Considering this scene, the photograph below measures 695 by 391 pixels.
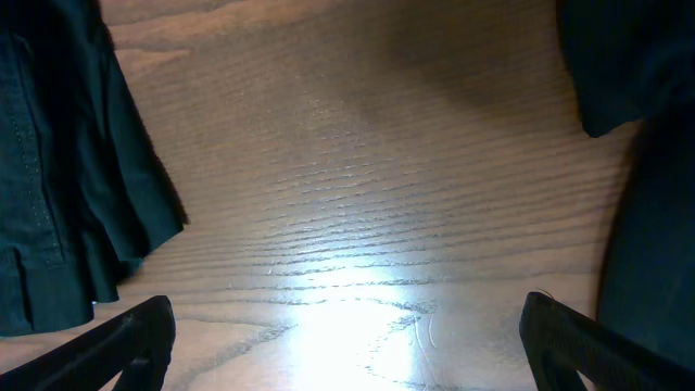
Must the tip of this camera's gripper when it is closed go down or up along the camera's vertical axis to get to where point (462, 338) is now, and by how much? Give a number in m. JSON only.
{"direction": "down", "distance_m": 0.050}

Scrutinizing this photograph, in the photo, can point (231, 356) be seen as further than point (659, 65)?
Yes

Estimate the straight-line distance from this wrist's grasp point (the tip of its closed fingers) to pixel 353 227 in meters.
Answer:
0.115

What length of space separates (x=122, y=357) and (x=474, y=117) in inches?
7.01

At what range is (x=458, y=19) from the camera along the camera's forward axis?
0.593ft

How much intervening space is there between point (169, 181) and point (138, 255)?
0.059m

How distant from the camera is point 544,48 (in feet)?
0.573

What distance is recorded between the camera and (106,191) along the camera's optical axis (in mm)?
238

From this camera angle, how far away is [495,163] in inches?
7.38

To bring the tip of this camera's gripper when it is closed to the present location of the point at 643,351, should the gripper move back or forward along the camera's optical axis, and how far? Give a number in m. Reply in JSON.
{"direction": "back", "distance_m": 0.032}

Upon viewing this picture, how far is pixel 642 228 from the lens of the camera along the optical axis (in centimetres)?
17.1

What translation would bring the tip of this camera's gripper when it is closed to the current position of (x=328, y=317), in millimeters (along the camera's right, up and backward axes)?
(-10, -43, -126)

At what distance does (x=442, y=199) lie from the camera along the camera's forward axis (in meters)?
0.196

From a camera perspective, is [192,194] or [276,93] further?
[192,194]

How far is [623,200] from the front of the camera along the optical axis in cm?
17.7

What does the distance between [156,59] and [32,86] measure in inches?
3.64

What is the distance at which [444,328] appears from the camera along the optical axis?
0.678 ft

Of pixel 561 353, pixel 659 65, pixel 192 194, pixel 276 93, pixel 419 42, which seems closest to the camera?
pixel 561 353

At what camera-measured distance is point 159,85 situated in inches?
8.70

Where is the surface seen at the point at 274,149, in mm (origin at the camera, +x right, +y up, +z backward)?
(-42, 27, -212)

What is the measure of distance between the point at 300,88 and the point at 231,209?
0.086 m

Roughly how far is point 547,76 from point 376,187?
0.104m

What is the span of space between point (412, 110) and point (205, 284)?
173 mm

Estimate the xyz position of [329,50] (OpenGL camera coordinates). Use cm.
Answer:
(-0.8, 8.0, -19.6)

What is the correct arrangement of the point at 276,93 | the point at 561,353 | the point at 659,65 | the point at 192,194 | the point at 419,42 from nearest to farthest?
the point at 561,353 → the point at 659,65 → the point at 419,42 → the point at 276,93 → the point at 192,194

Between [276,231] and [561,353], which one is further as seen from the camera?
[276,231]

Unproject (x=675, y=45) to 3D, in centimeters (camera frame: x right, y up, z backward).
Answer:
(13.7, 6.1, -14.4)
